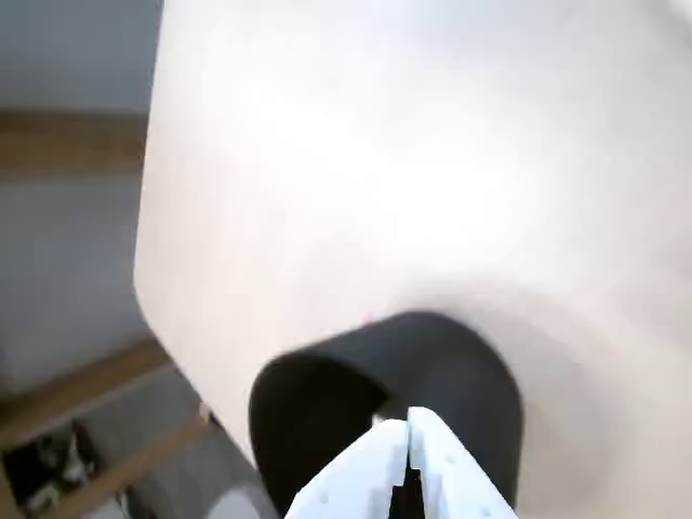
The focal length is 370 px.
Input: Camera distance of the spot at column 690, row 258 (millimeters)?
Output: 153
